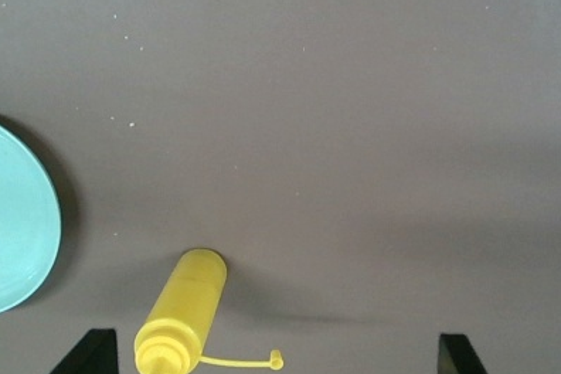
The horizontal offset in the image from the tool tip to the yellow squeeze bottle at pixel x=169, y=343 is 3.6 inches to the left.
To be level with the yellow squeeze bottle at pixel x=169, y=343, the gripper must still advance 8.1 inches.
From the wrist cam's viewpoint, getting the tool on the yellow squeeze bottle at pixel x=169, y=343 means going down.
